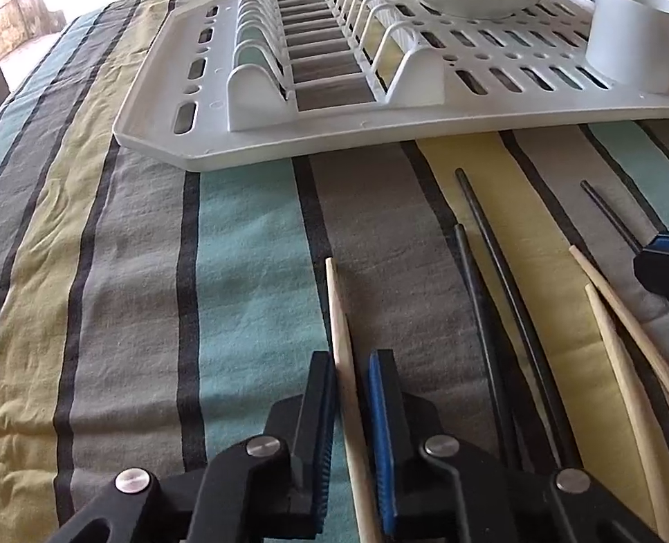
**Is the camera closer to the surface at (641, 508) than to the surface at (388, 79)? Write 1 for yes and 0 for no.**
1

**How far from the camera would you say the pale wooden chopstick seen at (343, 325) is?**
13.6 cm.

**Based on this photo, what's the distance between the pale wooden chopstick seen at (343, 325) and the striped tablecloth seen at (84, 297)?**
10.8 cm.

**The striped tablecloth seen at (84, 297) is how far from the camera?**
15.4 cm.

